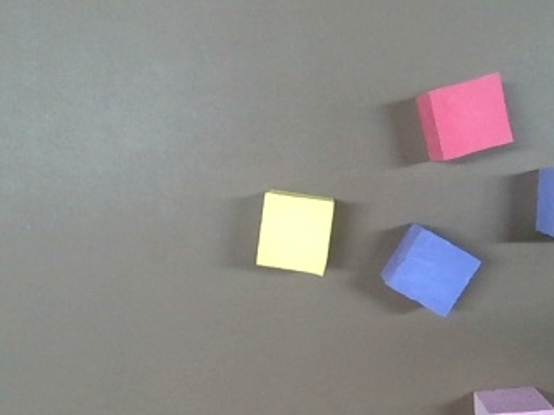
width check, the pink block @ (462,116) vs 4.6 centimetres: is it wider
yes
